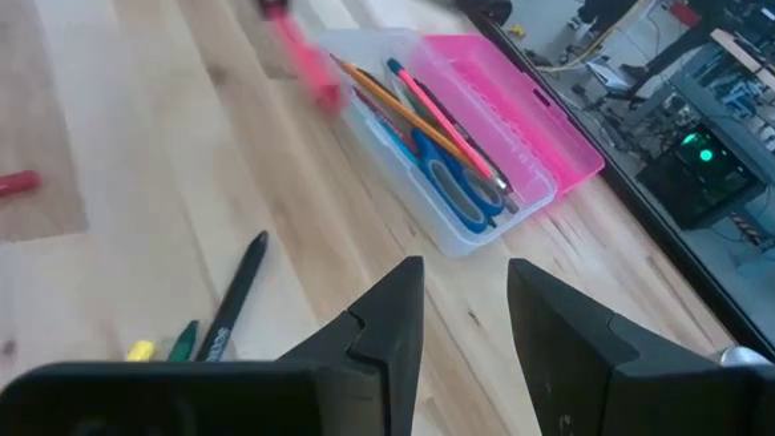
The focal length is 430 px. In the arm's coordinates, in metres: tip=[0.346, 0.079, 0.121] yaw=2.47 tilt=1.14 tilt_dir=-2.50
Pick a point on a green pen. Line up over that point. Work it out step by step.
Green pen: pixel (181, 350)
Where the gripper would land: (302, 411)
Offset right in the image ≈ -0.060 m
Offset up in the image ≈ 0.018 m
Image right, in the arm's axes = (cos(yaw), sin(yaw)) = (cos(2.47), sin(2.47)) = (-0.783, 0.622)
Image up, in the arm's axes = (-sin(yaw), cos(yaw)) = (-0.622, -0.783)
Move = offset right · image right + offset up · image up = -0.060 · (-0.783, 0.622) + 0.018 · (-0.622, -0.783) = (0.036, -0.051) m
Target = tip + move = (0.346, 0.079) + (0.036, -0.051) = (0.382, 0.028) m
Length of the move = √(0.036² + (-0.051)²) = 0.062 m
Lined up before moving (within 0.02 m)? 0.062 ≥ 0.02, so no
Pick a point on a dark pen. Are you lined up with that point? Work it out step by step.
Dark pen: pixel (217, 338)
Where the gripper would land: (302, 411)
Offset right in the image ≈ -0.048 m
Offset up in the image ≈ 0.025 m
Image right, in the arm's axes = (cos(yaw), sin(yaw)) = (cos(2.47), sin(2.47)) = (-0.783, 0.622)
Image up, in the arm's axes = (-sin(yaw), cos(yaw)) = (-0.622, -0.783)
Move = offset right · image right + offset up · image up = -0.048 · (-0.783, 0.622) + 0.025 · (-0.622, -0.783) = (0.022, -0.049) m
Target = tip + move = (0.346, 0.079) + (0.022, -0.049) = (0.368, 0.030) m
Length of the move = √(0.022² + (-0.049)²) = 0.054 m
Lined up (within 0.02 m)? 0.054 ≥ 0.02, so no
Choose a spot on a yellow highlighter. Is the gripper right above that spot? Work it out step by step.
Yellow highlighter: pixel (142, 348)
Where the gripper would land: (302, 411)
Offset right in the image ≈ -0.075 m
Offset up in the image ≈ 0.014 m
Image right, in the arm's axes = (cos(yaw), sin(yaw)) = (cos(2.47), sin(2.47)) = (-0.783, 0.622)
Image up, in the arm's axes = (-sin(yaw), cos(yaw)) = (-0.622, -0.783)
Move = offset right · image right + offset up · image up = -0.075 · (-0.783, 0.622) + 0.014 · (-0.622, -0.783) = (0.050, -0.058) m
Target = tip + move = (0.346, 0.079) + (0.050, -0.058) = (0.396, 0.021) m
Length of the move = √(0.050² + (-0.058)²) = 0.077 m
Lined up (within 0.02 m)? 0.077 ≥ 0.02, so no
